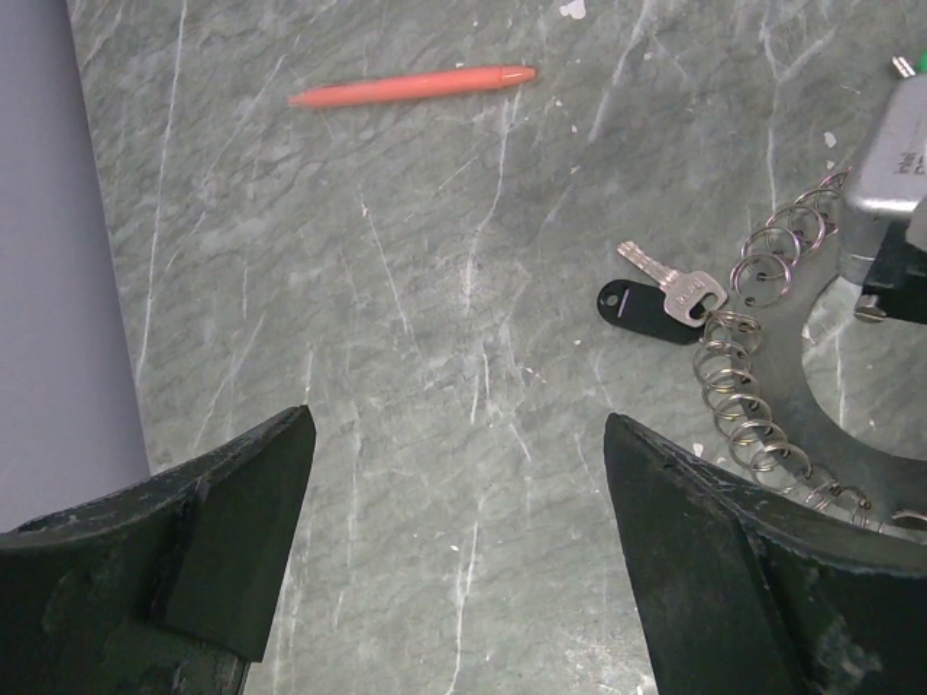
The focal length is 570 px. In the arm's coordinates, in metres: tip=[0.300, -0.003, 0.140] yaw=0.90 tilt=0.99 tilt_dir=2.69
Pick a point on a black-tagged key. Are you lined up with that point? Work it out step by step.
Black-tagged key: pixel (629, 304)
Going straight down, the gripper lands at: (555, 413)
Error right in the image ≈ 0.035 m
Error up in the image ≈ 0.049 m
Image right, in the arm's axes = (cos(yaw), sin(yaw)) = (cos(0.90), sin(0.90)) = (0.622, 0.783)
Image up, in the arm's axes = (-sin(yaw), cos(yaw)) = (-0.783, 0.622)
Move = error right × image right + error up × image up = 0.035 × (0.622, 0.783) + 0.049 × (-0.783, 0.622) = (-0.017, 0.058) m
Goal = tip + move = (0.300, -0.003) + (-0.017, 0.058) = (0.283, 0.055) m
Distance to move = √((-0.017)² + 0.058²) = 0.060 m
Lined up (within 0.02 m)? 0.060 ≥ 0.02, so no
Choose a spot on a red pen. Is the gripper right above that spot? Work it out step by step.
Red pen: pixel (461, 80)
Going straight down, the gripper lands at: (555, 413)
Error right in the image ≈ -0.044 m
Error up in the image ≈ 0.169 m
Image right, in the arm's axes = (cos(yaw), sin(yaw)) = (cos(0.90), sin(0.90)) = (0.622, 0.783)
Image up, in the arm's axes = (-sin(yaw), cos(yaw)) = (-0.783, 0.622)
Move = error right × image right + error up × image up = -0.044 × (0.622, 0.783) + 0.169 × (-0.783, 0.622) = (-0.160, 0.071) m
Goal = tip + move = (0.300, -0.003) + (-0.160, 0.071) = (0.140, 0.068) m
Distance to move = √((-0.160)² + 0.071²) = 0.175 m
Lined up (within 0.02 m)? 0.175 ≥ 0.02, so no
